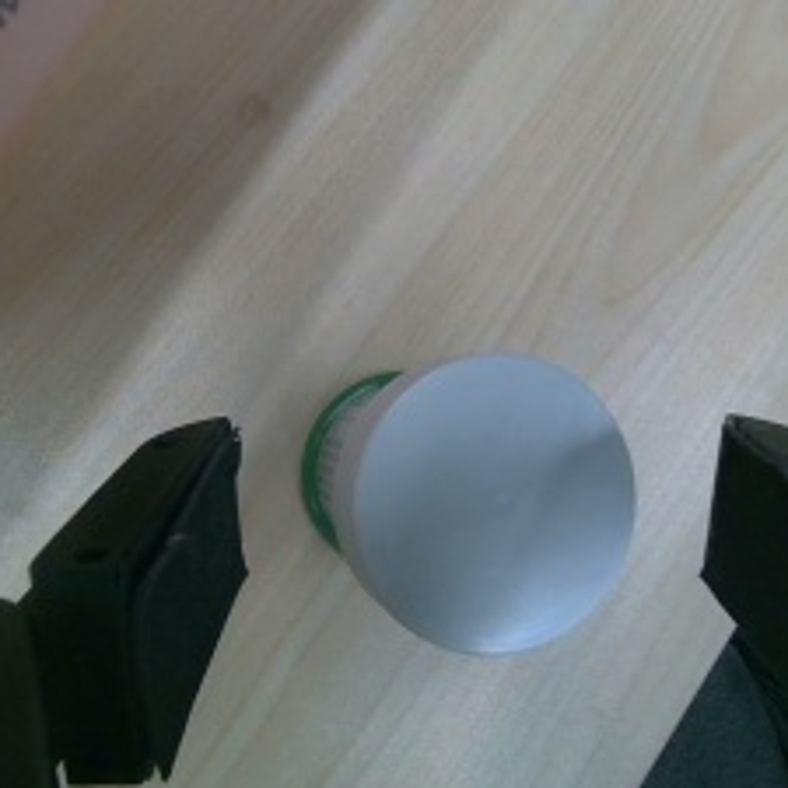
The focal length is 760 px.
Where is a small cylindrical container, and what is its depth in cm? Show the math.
Position in the image: (485, 502)
Endpoints: (446, 365), (499, 654)
Size in pixels = √((499 − 446)² + (654 − 365)²) = 294 px
Physical size ≈ 3.9 cm
Distance from the camera = focal length × physical size ÷ size in pixels = 760 × 3.9 ÷ 294 = 10.1 cm
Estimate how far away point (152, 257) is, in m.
0.140
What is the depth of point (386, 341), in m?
0.152
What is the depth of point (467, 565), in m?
0.099
